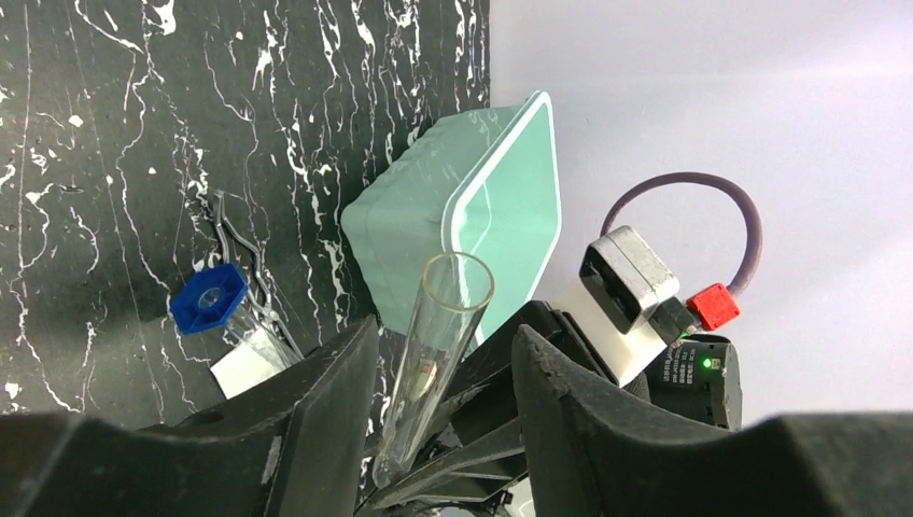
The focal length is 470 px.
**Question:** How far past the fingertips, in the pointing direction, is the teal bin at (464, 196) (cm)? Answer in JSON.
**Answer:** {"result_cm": 21.1}

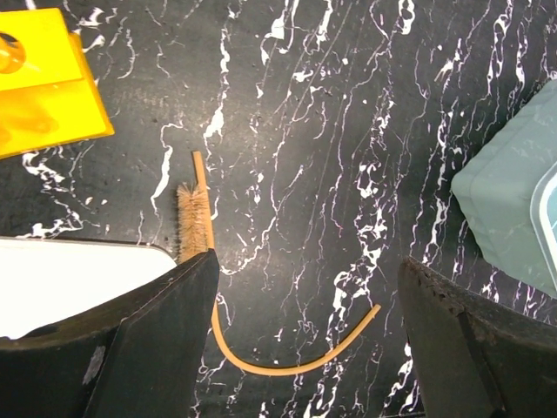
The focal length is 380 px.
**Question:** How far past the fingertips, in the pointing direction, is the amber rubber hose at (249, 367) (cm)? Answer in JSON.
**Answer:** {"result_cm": 5.4}

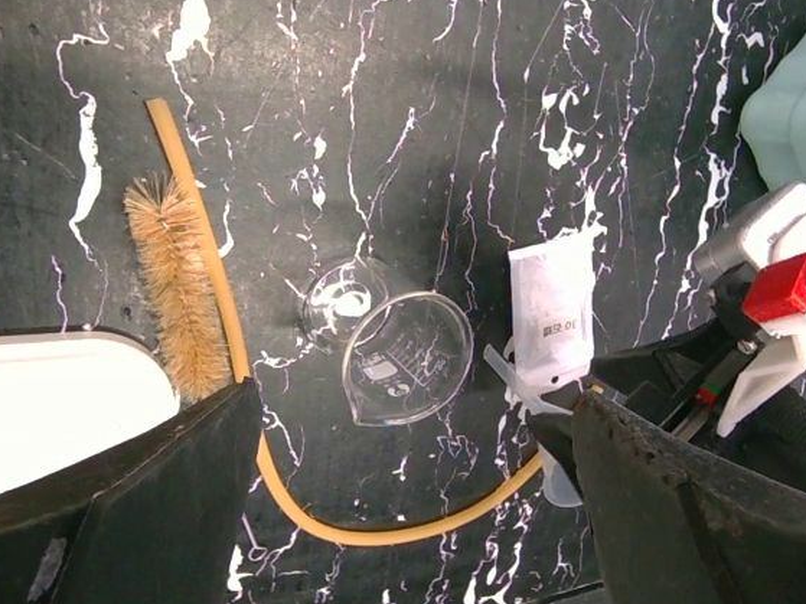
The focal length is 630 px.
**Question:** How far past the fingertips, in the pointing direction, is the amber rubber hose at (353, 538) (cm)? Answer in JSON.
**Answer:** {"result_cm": 5.0}

